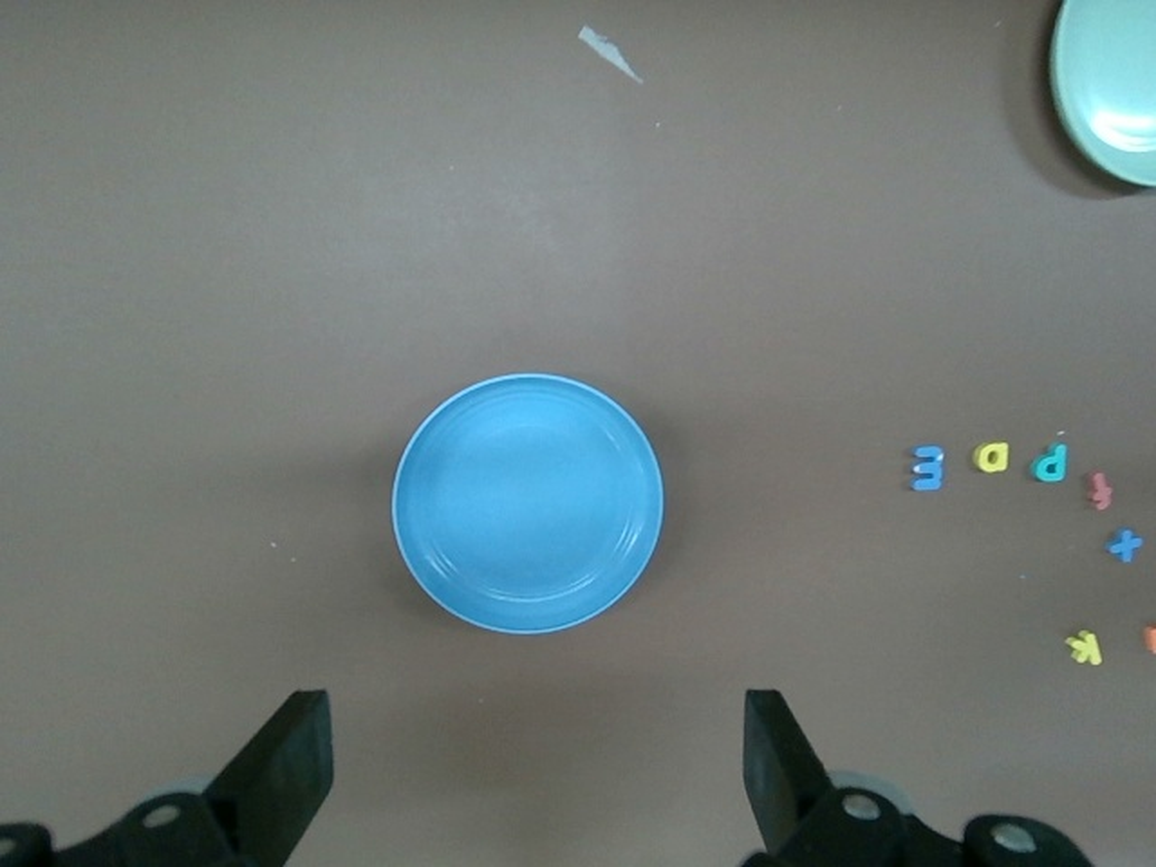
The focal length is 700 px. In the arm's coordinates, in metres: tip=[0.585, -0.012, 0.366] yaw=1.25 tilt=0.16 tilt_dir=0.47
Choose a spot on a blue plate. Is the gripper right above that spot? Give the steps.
Blue plate: pixel (528, 486)
Where the gripper would land: (512, 428)
Offset right in the picture ≈ 0.010 m
Offset up in the picture ≈ -0.045 m
Picture right, in the arm's axes = (cos(yaw), sin(yaw)) = (cos(1.25), sin(1.25)) = (0.315, 0.949)
Picture up, in the arm's axes = (-sin(yaw), cos(yaw)) = (-0.949, 0.315)
Move = offset right · picture right + offset up · picture up = 0.010 · (0.315, 0.949) + (-0.045) · (-0.949, 0.315) = (0.046, -0.005) m
Goal = tip + move = (0.585, -0.012) + (0.046, -0.005) = (0.631, -0.017) m
Distance to move = √(0.046² + (-0.005)²) = 0.046 m
Lined up (within 0.02 m)? 0.046 ≥ 0.02, so no
